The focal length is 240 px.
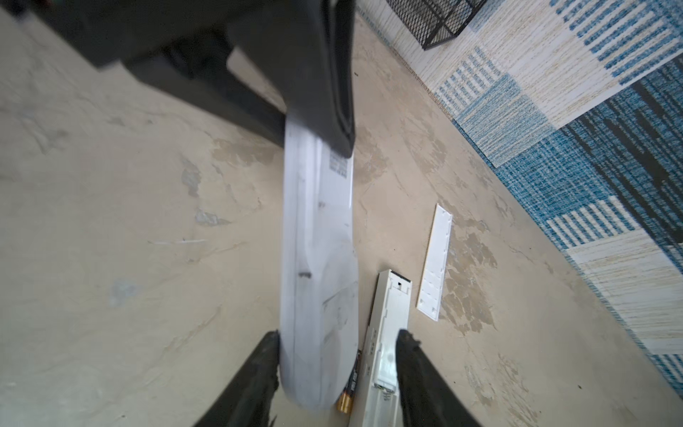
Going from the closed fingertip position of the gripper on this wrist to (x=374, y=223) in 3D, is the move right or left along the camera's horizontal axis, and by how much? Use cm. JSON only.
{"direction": "right", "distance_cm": 4.4}

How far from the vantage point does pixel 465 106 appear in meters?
0.49

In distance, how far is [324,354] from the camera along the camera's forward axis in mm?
91

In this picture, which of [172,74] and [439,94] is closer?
[172,74]

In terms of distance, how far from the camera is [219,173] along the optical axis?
224 mm

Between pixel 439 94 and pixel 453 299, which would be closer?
pixel 453 299

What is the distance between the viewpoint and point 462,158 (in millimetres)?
437

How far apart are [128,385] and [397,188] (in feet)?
1.00

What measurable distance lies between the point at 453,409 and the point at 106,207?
235 mm

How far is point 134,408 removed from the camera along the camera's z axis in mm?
144

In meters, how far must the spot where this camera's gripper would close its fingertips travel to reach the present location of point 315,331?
0.01

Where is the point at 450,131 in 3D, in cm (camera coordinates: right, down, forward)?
(21.3, -14.0, 45.6)

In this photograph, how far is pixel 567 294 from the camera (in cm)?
41.4

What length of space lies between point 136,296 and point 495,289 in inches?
15.71

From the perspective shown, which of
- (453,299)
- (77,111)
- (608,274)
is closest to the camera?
(77,111)

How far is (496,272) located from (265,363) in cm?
37.7

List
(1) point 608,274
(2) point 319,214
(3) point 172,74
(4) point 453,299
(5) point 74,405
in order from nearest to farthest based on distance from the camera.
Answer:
1. (3) point 172,74
2. (2) point 319,214
3. (5) point 74,405
4. (4) point 453,299
5. (1) point 608,274

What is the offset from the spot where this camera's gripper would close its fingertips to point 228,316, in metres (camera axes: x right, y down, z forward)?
(-0.082, 0.025, 0.089)

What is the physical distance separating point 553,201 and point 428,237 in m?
0.35

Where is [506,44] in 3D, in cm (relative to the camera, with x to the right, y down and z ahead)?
(28.8, -26.6, 41.1)

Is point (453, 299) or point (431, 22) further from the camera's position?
point (431, 22)

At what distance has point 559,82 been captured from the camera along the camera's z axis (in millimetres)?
393

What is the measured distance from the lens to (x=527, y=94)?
423mm

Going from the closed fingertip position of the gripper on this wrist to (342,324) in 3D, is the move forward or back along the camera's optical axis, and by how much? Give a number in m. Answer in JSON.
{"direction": "forward", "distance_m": 0.018}

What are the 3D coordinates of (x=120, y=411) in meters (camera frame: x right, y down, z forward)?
(-0.127, 0.110, 0.141)

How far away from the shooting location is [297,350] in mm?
88

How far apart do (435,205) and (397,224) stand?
86mm
